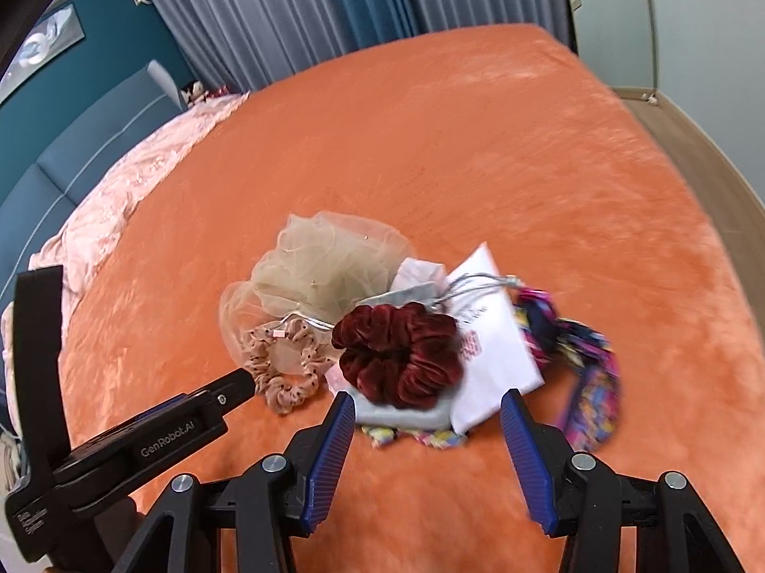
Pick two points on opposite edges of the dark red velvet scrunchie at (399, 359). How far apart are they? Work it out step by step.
True size ≈ 6.4 cm
Opposite edges: (395, 306), (400, 409)
Size in the image = √((400 − 395)² + (409 − 306)²) = 103 px
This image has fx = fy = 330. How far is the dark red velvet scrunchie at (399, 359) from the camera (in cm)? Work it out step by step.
Depth = focal length × true size / size in the image = 330 × 6.4 / 103 = 20.5 cm
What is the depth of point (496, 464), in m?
0.181
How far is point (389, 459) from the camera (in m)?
0.199
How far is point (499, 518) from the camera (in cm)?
16.2
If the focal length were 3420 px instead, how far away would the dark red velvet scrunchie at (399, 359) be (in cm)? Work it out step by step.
Depth = focal length × true size / size in the image = 3420 × 6.4 / 103 = 212.5 cm
